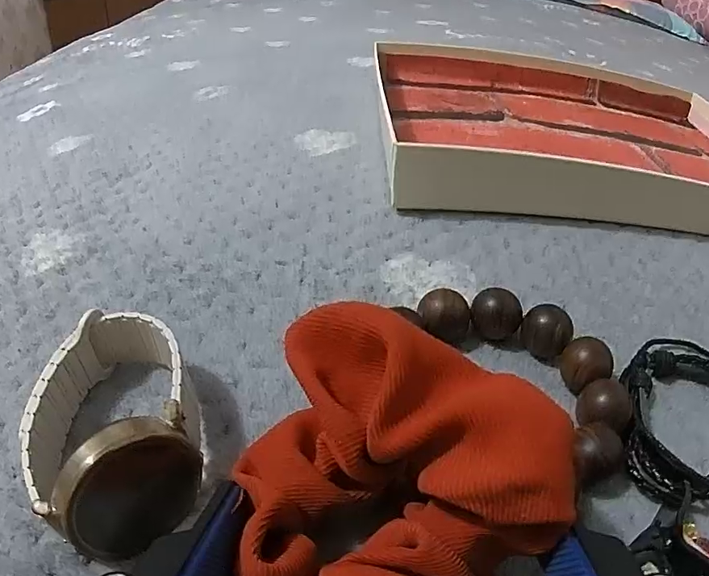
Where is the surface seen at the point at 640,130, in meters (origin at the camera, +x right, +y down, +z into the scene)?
(0.243, -0.147, 0.369)

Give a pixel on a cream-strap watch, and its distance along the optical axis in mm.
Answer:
(113, 432), 107 mm

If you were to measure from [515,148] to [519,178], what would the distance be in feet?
0.282

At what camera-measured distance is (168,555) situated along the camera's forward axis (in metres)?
0.076

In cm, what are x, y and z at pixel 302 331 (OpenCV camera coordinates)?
(-1.1, 0.9, 10.9)

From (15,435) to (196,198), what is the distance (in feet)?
0.506

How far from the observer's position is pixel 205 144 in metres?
0.311

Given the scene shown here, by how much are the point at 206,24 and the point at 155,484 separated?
0.806 meters

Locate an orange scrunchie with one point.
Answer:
(394,519)

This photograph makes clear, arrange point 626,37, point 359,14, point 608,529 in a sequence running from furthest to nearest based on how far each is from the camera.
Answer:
1. point 626,37
2. point 359,14
3. point 608,529

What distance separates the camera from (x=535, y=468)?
3.23 inches

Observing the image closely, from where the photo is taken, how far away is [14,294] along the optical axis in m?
0.196

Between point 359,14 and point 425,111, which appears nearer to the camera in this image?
point 425,111

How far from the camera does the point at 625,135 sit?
35.3 cm

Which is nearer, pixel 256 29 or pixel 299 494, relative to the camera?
pixel 299 494

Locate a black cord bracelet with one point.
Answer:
(696, 432)

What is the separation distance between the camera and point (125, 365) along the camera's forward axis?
0.167 meters

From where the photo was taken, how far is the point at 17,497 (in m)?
0.120

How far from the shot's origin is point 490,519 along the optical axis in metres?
0.082

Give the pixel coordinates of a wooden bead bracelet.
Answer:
(556, 351)

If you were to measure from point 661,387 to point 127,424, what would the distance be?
0.179 meters
